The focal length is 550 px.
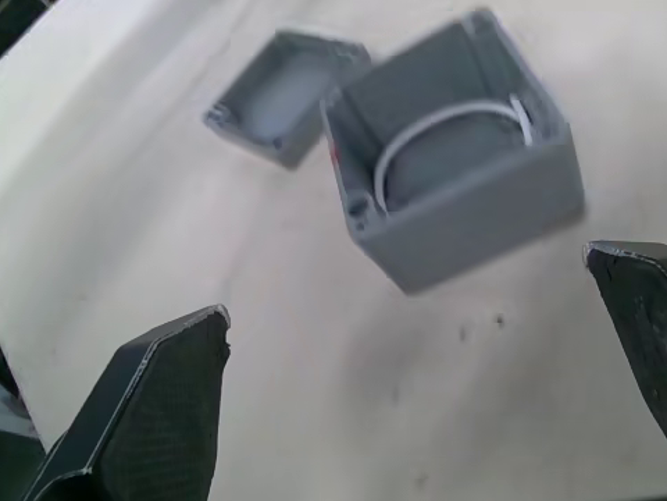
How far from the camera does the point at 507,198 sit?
0.517ft

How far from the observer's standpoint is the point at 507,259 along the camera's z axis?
0.579 feet

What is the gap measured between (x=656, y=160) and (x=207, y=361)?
0.505 ft

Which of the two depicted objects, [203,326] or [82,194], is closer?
[203,326]

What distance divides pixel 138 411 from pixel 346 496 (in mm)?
106

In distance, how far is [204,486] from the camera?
88 mm

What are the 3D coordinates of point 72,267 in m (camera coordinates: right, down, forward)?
(-0.136, 0.009, 0.292)

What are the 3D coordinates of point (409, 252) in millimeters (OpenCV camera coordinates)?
(24, 1, 170)

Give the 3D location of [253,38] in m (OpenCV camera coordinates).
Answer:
(-0.049, -0.132, 0.342)

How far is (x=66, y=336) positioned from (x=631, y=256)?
254mm

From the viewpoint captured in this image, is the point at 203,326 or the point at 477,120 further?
the point at 477,120

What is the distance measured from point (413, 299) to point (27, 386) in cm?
18.9

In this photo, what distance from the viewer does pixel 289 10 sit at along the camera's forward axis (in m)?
0.343

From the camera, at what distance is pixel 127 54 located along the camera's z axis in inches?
16.17

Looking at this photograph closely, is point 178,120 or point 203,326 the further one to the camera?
point 178,120

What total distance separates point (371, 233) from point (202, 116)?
191 millimetres

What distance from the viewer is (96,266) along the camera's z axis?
0.929 feet

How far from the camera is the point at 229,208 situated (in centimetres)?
26.0

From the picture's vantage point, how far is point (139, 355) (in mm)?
78

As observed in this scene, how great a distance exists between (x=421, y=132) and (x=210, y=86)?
162 millimetres

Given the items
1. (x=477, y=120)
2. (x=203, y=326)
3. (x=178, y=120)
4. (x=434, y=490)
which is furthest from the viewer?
(x=178, y=120)

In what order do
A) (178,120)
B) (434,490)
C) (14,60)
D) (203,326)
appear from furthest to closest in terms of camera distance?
(14,60)
(178,120)
(434,490)
(203,326)

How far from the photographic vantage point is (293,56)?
0.309m
